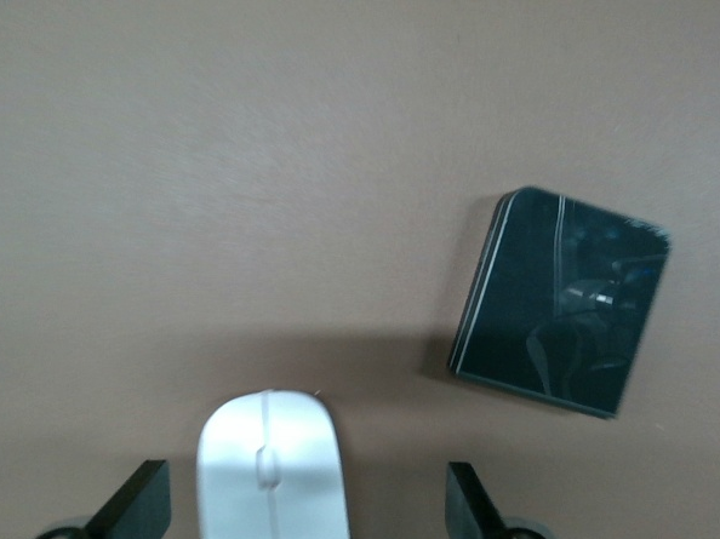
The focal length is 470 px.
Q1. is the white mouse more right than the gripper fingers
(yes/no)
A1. no

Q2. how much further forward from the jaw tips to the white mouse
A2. 25 millimetres

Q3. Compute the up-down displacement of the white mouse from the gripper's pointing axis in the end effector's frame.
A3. down by 21 millimetres

